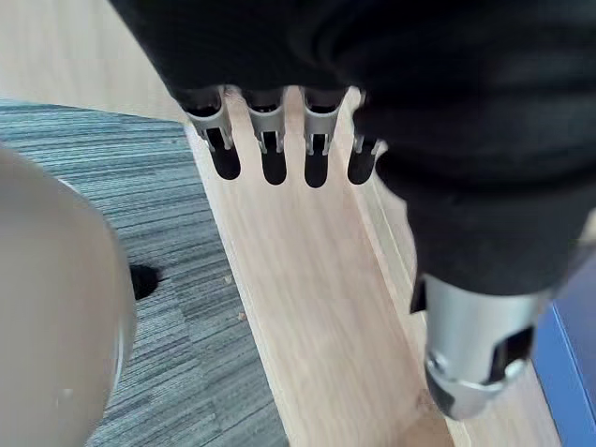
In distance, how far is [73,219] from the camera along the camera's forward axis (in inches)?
6.53

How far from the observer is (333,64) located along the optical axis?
0.198 feet

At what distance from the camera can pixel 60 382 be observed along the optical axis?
0.132 meters

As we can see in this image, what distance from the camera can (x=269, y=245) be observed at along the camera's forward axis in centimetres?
60.9

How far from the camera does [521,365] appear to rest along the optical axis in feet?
0.197

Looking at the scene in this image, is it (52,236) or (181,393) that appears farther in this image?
(181,393)

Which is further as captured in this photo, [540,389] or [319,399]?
[319,399]

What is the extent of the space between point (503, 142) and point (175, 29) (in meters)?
0.067

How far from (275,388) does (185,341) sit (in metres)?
0.208

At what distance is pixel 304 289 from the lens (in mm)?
620

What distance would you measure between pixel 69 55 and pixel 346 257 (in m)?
0.608

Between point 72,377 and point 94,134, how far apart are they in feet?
1.871

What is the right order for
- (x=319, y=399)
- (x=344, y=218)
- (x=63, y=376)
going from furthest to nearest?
(x=344, y=218)
(x=319, y=399)
(x=63, y=376)

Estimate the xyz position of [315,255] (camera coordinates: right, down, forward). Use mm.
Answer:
(40, 74, 652)

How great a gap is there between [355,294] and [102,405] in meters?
0.579

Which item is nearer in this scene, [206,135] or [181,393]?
[206,135]

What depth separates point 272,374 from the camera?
1.894 feet

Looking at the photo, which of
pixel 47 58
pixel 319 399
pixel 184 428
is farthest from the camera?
pixel 319 399

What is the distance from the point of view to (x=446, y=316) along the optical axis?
60 mm

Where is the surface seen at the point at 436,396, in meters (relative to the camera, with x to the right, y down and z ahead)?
(0.040, 0.050, 0.079)

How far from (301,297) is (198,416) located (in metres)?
0.290

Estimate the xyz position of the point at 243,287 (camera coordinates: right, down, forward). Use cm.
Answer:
(-11.4, 13.4, 59.4)

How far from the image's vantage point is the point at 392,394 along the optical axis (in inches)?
25.81
